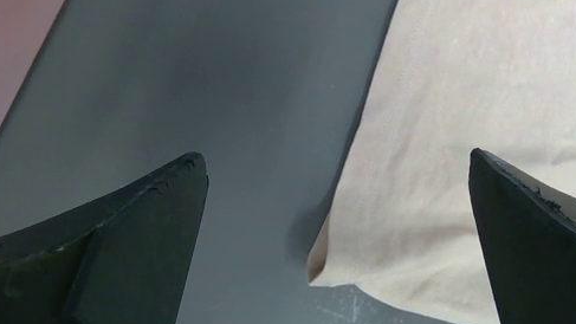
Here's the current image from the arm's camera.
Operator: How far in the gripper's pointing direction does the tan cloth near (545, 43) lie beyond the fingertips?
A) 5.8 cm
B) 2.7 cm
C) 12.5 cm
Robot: C) 12.5 cm
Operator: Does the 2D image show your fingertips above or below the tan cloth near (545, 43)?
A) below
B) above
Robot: A) below
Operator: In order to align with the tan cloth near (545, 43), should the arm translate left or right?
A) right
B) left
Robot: A) right
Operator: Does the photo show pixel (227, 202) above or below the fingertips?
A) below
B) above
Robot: A) below
